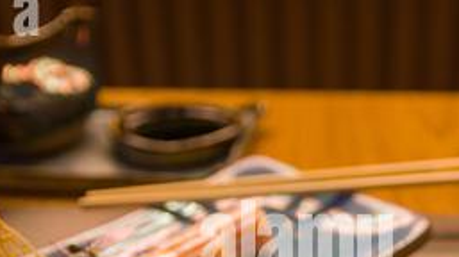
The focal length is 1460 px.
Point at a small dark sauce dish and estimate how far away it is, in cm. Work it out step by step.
Location: (181, 134)
Opposite edges: (115, 141), (252, 125)
Apparent size = √((252 - 115)² + (141 - 125)²) = 138 px
True size ≈ 7.9 cm
Distance from the camera = focal length × true size / apparent size = 1460 × 7.9 / 138 = 83.6 cm
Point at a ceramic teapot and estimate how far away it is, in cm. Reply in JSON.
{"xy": [22, 82], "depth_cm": 81.6}
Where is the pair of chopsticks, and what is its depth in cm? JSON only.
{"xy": [304, 181], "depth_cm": 75.1}
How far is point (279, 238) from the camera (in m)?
0.721
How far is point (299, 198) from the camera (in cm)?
76.0
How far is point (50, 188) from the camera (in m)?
0.802
